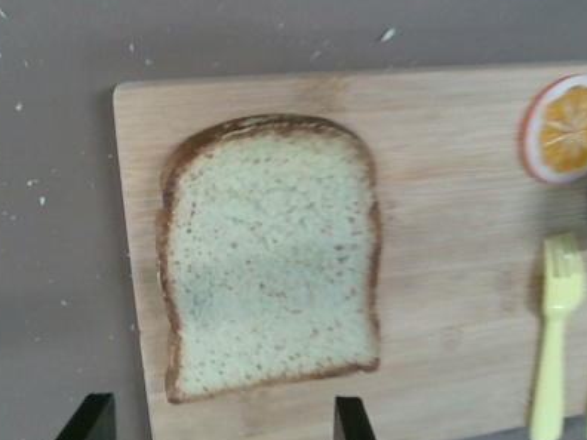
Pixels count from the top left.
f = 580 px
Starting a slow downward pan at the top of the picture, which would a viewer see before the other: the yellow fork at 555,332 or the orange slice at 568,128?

The orange slice.

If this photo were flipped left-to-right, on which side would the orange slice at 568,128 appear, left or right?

Left.

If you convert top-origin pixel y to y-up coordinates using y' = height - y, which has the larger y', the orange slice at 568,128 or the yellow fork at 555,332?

The orange slice.

